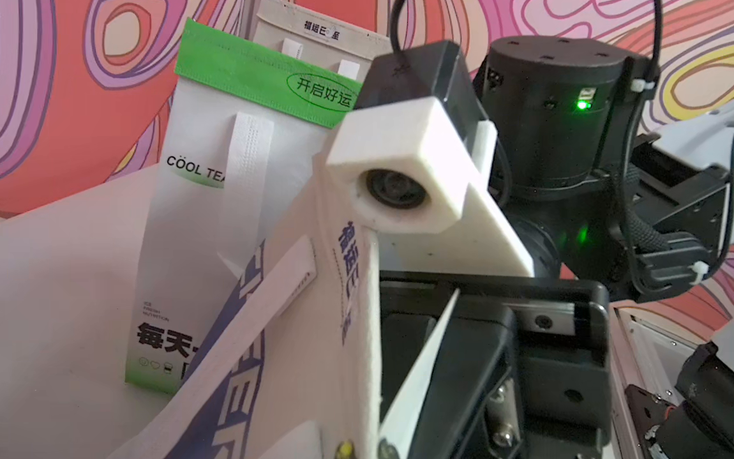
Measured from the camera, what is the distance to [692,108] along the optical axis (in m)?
0.621

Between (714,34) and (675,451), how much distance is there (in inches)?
19.77

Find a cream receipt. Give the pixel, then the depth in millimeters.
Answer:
[417, 380], 129 millimeters

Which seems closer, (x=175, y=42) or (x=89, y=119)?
(x=89, y=119)

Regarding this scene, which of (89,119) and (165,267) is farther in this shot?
(89,119)

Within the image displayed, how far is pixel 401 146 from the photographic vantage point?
0.107 meters

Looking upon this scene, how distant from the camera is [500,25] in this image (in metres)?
0.657

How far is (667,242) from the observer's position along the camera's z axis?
228mm

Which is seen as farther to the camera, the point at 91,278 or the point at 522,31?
the point at 522,31

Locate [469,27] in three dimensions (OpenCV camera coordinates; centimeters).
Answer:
(15.9, -29.6, 67.1)

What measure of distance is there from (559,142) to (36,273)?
0.478 m

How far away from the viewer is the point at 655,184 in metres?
0.248

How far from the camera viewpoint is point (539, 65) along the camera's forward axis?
187mm

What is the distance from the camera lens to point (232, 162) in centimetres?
27.5

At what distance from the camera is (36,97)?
0.469 m

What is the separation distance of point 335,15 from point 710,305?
768 millimetres

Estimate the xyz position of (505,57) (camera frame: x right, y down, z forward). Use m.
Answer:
(0.063, -0.074, 0.198)

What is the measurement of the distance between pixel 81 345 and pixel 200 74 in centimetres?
25.6
